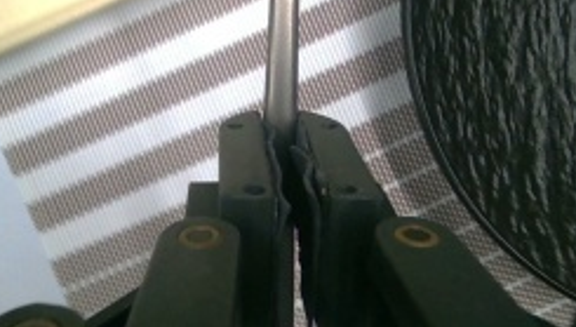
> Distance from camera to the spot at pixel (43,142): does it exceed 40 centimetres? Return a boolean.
false
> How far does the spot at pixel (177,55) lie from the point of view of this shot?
Approximately 18.2 centimetres.
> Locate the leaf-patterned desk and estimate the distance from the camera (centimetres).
I can't find the leaf-patterned desk in this picture.
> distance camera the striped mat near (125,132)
Looks like 18.4 centimetres.
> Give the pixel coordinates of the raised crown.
I can't spot any raised crown.
